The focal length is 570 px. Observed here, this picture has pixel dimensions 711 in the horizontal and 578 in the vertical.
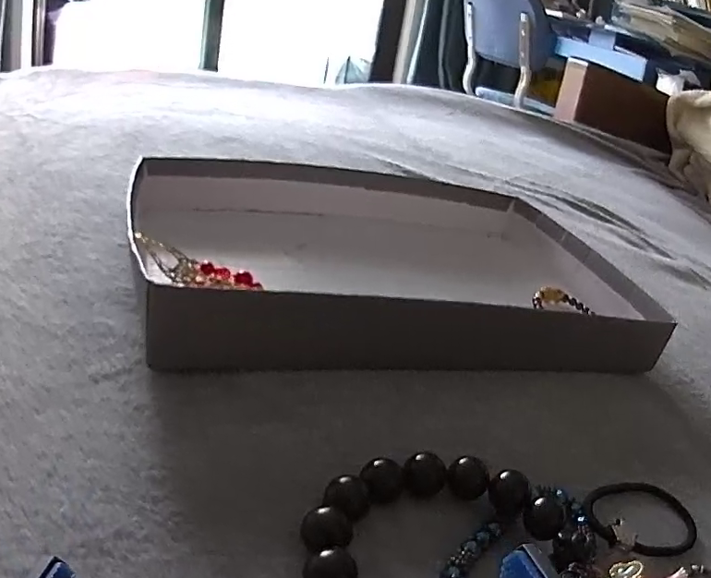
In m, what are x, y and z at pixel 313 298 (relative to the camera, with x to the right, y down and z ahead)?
(-0.015, 0.004, 0.210)

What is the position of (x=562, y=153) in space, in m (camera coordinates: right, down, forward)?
(0.394, -0.270, 1.019)

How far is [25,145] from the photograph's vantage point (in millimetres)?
470

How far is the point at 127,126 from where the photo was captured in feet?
1.86

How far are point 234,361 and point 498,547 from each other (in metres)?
0.12

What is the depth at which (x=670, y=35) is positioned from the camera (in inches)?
47.85

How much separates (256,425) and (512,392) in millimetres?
122

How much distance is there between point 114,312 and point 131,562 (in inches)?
5.43

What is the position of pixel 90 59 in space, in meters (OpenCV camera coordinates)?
(-1.312, -1.267, 2.584)

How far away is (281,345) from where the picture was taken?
217mm

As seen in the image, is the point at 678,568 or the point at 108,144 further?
the point at 108,144

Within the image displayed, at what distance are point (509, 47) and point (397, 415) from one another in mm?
1515

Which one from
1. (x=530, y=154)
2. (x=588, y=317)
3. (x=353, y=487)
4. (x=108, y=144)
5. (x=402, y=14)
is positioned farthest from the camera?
(x=402, y=14)

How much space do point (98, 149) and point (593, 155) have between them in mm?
969

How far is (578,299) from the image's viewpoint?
0.38 m

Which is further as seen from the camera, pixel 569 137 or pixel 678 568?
pixel 569 137

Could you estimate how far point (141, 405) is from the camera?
18.7 centimetres

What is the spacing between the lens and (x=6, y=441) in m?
0.15

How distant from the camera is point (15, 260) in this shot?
267mm

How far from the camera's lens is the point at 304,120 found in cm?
73.4

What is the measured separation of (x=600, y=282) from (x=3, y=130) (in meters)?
0.58

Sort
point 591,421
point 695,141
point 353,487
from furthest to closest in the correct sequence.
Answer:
point 695,141
point 591,421
point 353,487

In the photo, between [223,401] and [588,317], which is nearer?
[223,401]
